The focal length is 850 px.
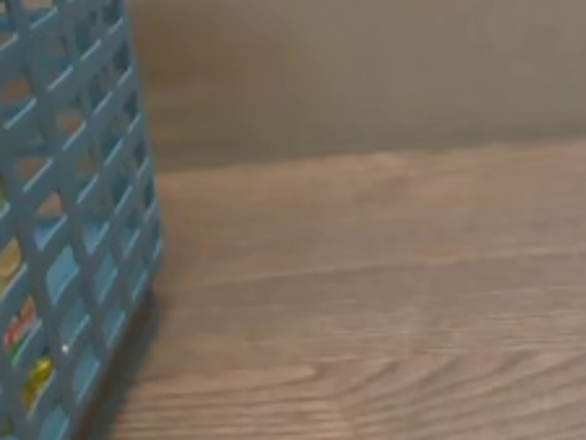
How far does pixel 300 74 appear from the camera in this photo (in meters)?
0.628

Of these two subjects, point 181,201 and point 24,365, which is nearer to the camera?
point 24,365

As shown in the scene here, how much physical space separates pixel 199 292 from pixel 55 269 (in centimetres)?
16.4

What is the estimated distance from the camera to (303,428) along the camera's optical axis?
37.1 centimetres

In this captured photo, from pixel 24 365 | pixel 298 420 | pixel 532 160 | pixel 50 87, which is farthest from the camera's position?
pixel 532 160

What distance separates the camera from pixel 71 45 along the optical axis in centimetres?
34.3

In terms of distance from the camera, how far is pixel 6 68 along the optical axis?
0.291m

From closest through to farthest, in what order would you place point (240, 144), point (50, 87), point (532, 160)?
point (50, 87) < point (532, 160) < point (240, 144)

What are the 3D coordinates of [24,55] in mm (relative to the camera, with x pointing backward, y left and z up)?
(-305, 89, 55)

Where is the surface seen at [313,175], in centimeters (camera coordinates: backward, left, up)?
(-61.4, -1.7, 3.1)

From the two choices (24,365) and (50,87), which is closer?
(24,365)

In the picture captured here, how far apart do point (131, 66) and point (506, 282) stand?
0.218 metres

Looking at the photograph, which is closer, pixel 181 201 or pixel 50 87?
pixel 50 87

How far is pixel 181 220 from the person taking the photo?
589 millimetres

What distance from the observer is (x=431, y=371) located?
38.9 cm

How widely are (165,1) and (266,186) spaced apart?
150 mm

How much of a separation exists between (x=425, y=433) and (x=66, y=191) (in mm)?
174

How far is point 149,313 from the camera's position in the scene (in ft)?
1.570

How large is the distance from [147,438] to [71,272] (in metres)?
0.092

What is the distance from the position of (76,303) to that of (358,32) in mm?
336

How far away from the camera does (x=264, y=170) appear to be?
0.639 metres

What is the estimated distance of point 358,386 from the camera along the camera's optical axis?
15.35 inches

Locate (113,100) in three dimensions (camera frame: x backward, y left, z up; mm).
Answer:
(-385, 76, 52)
